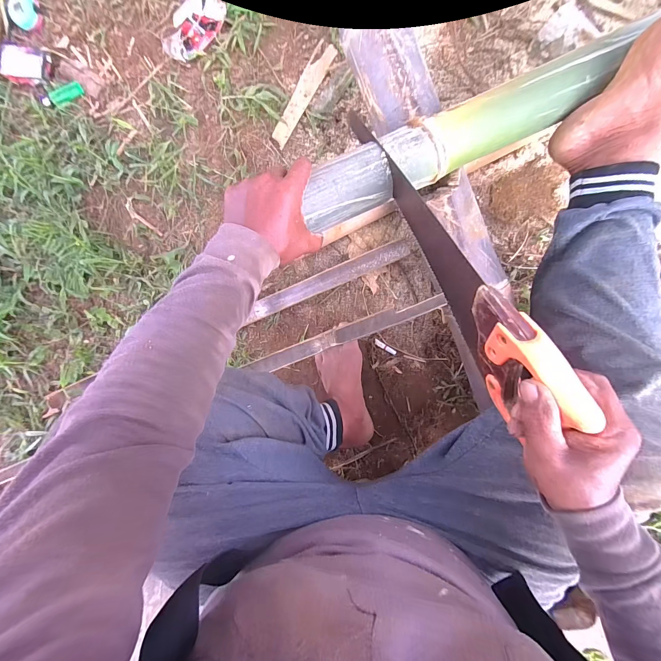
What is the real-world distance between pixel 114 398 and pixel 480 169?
640 mm

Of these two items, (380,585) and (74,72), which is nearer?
(380,585)

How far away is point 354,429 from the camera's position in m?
0.53

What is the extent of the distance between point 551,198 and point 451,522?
55.0cm

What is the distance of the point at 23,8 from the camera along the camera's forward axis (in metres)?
0.68

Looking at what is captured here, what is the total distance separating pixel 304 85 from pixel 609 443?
709 millimetres

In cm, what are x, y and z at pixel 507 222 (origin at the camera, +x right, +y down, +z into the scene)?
(31.8, -19.5, 55.9)

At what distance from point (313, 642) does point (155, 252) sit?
27.89 inches

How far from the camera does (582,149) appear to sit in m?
0.39

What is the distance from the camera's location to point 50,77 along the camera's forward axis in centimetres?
67.6

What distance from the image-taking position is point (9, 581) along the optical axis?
0.14m

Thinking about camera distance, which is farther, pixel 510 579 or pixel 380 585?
pixel 510 579

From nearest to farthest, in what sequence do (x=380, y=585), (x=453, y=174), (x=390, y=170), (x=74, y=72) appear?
(x=380, y=585) < (x=390, y=170) < (x=453, y=174) < (x=74, y=72)

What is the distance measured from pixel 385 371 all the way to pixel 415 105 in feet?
1.38

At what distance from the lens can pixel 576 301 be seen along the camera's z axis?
0.38 meters

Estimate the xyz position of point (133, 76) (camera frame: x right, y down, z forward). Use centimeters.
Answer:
(-41.7, -53.8, 65.9)

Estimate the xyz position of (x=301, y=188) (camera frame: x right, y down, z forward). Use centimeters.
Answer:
(-3.2, -15.9, 34.9)

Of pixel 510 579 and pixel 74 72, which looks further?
pixel 74 72

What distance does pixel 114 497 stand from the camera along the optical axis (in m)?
0.18

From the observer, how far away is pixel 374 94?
44.6 cm

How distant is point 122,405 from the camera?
0.739 ft

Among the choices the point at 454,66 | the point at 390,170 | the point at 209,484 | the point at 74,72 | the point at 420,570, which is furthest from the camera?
the point at 74,72

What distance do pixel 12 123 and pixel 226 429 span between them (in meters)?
0.87
